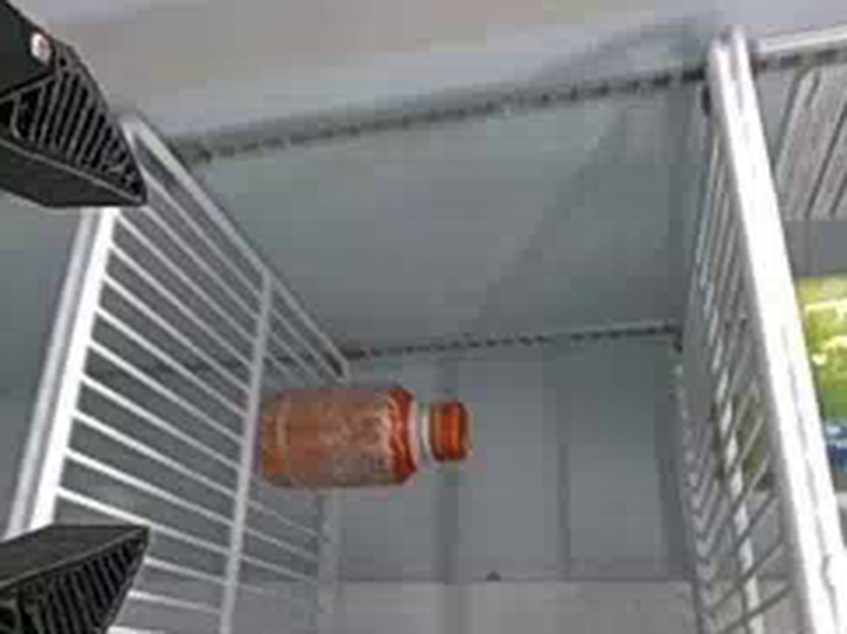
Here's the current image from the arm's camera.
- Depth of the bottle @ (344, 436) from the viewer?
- about 46.0 centimetres
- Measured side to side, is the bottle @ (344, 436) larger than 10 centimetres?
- no
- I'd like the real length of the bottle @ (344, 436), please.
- about 12.8 centimetres
